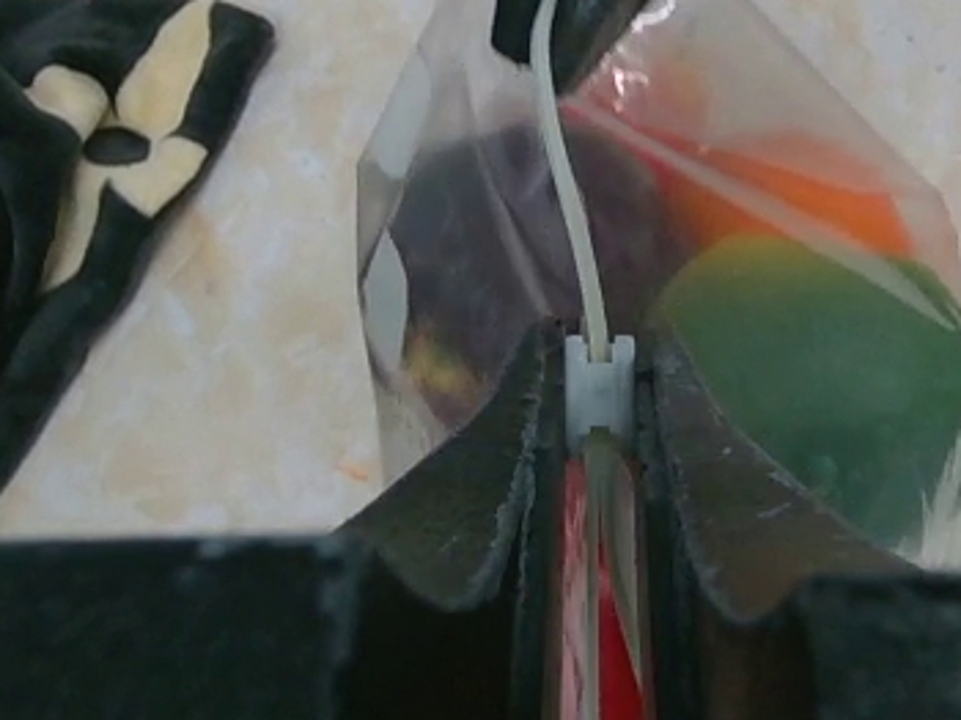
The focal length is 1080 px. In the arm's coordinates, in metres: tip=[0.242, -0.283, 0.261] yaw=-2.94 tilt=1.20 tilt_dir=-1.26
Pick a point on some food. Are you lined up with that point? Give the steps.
Food: at (847, 369)
Going straight down, the gripper lands at: (816, 485)
Offset right in the image: about 0.026 m
Offset up in the image: about 0.010 m
Image right, in the arm's axes = (cos(yaw), sin(yaw)) = (cos(-2.94), sin(-2.94)) = (-0.980, -0.200)
Image up, in the arm's axes = (-sin(yaw), cos(yaw)) = (0.200, -0.980)
Move = offset right * image right + offset up * image up = 0.026 * (-0.980, -0.200) + 0.010 * (0.200, -0.980) = (-0.023, -0.015) m
Target = tip + move = (0.242, -0.283) + (-0.023, -0.015) = (0.219, -0.298) m
Length of the move = sqrt((-0.023)^2 + (-0.015)^2) = 0.027 m
Lined up (within 0.02 m)? 0.027 >= 0.02, so no
